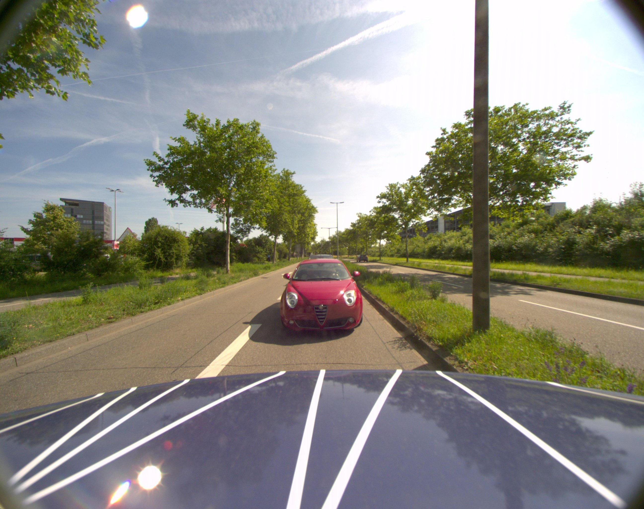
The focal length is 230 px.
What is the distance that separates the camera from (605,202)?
951 inches

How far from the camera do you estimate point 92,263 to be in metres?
14.0

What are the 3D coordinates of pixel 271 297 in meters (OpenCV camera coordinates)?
(-2.09, 1.61, 9.11)

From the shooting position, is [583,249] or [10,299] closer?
[10,299]

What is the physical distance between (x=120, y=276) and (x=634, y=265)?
1397 inches

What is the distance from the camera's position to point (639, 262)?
15254 mm

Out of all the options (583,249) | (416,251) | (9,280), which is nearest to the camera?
(9,280)

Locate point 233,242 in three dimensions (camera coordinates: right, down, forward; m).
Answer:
(-12.20, -2.02, 30.79)

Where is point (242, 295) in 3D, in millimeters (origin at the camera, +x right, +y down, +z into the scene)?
(-3525, 1674, 9919)

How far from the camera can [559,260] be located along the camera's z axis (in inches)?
845

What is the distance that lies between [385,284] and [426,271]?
1349cm

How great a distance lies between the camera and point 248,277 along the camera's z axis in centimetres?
1433

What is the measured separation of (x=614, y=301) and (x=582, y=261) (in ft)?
57.1

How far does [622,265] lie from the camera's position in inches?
656

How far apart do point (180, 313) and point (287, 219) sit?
20552 mm

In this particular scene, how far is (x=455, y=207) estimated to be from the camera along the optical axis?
752 inches

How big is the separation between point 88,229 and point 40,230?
8649 millimetres

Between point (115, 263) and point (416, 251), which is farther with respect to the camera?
point (416, 251)

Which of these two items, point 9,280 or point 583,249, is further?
point 583,249

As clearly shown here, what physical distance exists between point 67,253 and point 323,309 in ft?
55.9

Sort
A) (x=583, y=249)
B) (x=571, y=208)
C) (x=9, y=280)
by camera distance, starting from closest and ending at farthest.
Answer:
(x=9, y=280)
(x=583, y=249)
(x=571, y=208)

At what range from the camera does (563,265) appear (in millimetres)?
20344

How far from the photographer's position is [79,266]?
13.2 metres
